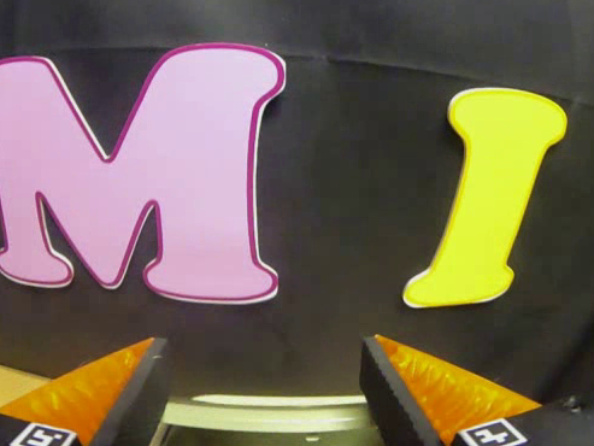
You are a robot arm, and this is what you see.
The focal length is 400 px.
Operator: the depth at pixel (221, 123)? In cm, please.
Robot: That's 33.5 cm.
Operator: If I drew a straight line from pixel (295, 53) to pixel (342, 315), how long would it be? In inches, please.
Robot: I'd say 12.7 in.
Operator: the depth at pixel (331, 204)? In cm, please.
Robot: Depth: 37.7 cm.
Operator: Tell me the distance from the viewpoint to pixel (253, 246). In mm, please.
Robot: 389 mm.
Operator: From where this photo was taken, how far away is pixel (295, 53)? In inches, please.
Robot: I'd estimate 12.5 in.
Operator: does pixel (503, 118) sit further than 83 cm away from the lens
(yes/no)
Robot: no
